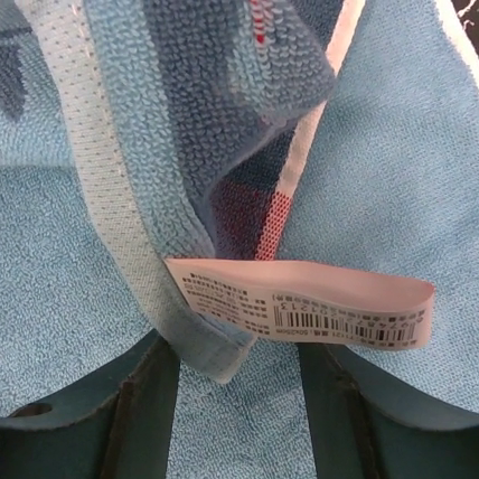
**How far must the fingertips go to be at the towel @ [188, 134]?**
Around 8.2 centimetres, I'd say.

**What distance is the white barcode label @ [282, 301] from the robot's fingertips?**
That's about 6.7 centimetres.

